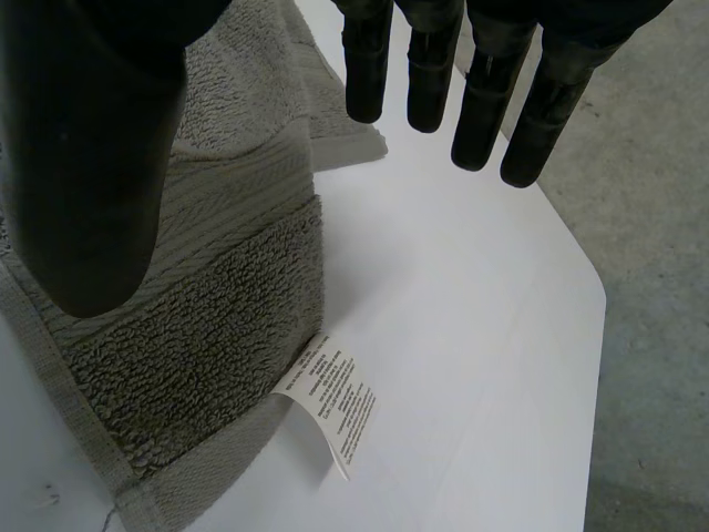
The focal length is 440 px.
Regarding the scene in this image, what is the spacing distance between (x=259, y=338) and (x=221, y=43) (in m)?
0.154

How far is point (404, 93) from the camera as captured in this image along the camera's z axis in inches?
17.59

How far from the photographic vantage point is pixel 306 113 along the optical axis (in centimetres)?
23.8

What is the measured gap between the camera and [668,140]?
54.3 cm

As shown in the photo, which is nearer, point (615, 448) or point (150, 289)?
point (150, 289)

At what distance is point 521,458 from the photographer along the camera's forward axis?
0.289m

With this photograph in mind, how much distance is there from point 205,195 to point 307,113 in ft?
0.321

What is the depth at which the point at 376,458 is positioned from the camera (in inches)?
7.87

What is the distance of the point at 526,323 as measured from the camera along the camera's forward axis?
381 millimetres

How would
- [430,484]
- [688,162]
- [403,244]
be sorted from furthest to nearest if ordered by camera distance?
1. [688,162]
2. [403,244]
3. [430,484]

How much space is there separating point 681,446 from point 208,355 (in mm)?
808

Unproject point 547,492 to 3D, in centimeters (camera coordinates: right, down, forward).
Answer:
(13.6, 15.9, 29.8)

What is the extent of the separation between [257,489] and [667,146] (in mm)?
626

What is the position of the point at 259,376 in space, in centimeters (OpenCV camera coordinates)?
(-3.3, 4.1, 15.8)

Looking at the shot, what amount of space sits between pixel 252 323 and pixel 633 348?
688 millimetres

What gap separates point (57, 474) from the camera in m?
0.117

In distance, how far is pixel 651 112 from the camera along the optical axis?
54.0cm

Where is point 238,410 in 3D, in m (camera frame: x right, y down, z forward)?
(-0.038, 0.051, 0.150)

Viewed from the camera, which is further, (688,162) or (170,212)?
(688,162)

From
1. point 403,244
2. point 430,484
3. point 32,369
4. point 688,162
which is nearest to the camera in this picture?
point 32,369

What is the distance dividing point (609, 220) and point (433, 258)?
16.68 inches

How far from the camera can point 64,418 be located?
12.2 centimetres

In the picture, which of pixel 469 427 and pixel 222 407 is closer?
pixel 222 407
